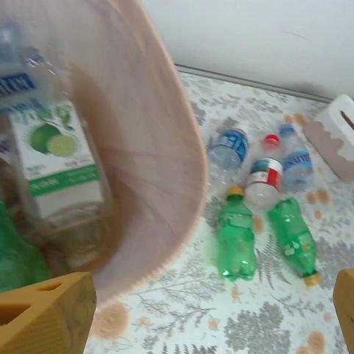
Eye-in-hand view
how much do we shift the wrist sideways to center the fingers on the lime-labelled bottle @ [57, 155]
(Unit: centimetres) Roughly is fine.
The side offset from the fingertips to the lime-labelled bottle @ [57, 155] works out to 13 cm left.
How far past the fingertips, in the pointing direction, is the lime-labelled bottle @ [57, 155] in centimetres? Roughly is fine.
For the fingertips to be even with the lime-labelled bottle @ [57, 155], the arm must advance 16 cm.
